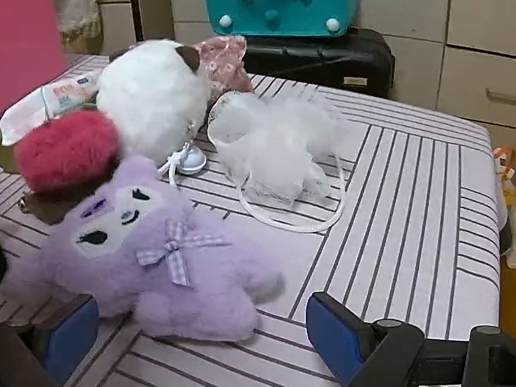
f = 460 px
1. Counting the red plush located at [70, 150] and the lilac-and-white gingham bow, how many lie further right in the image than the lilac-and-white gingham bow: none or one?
none
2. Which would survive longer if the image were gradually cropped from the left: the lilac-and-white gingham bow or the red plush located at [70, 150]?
the lilac-and-white gingham bow
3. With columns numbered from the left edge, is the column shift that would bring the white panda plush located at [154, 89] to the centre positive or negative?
positive
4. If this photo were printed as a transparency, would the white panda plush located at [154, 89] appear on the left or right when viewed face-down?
right
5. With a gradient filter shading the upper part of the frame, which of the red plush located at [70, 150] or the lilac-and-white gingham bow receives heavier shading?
the red plush
